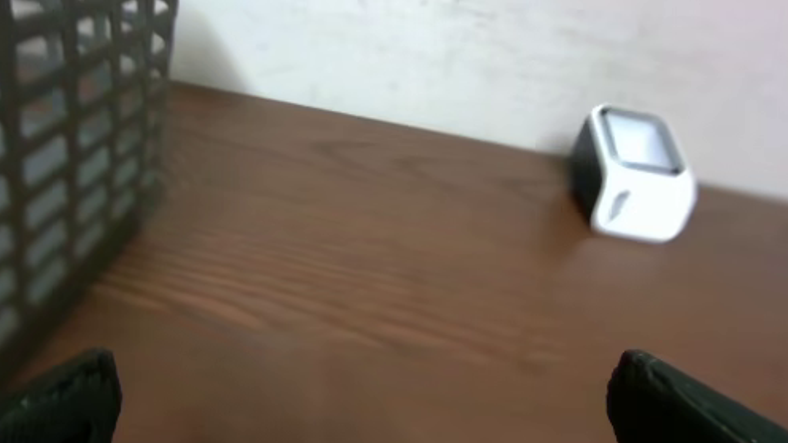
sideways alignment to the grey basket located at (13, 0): 11.9 cm left.
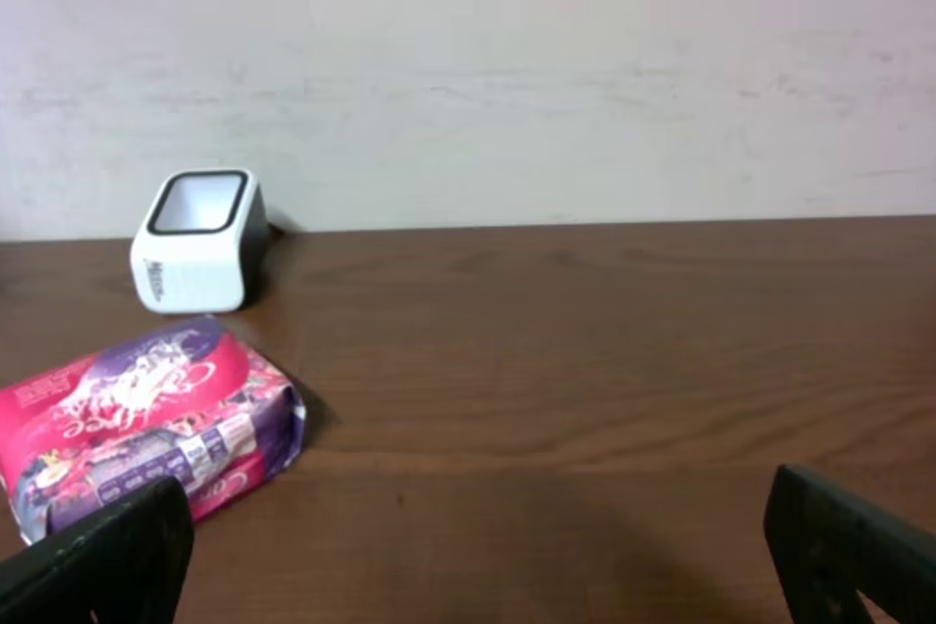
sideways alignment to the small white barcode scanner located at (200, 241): 21.1 cm left.
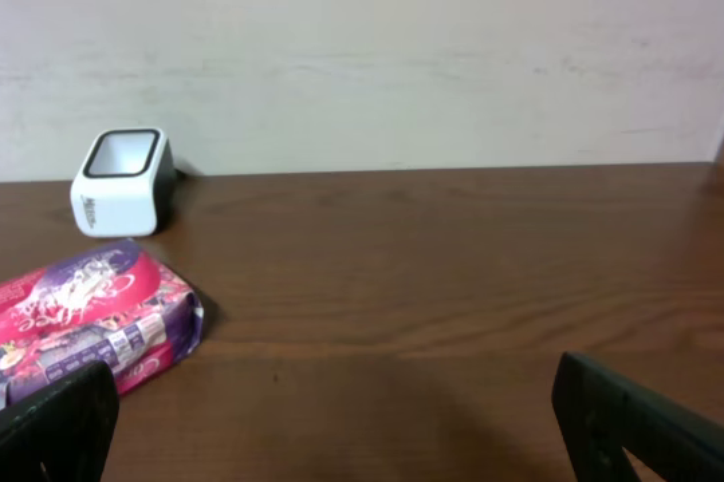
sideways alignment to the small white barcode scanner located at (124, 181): 21.1 cm left.
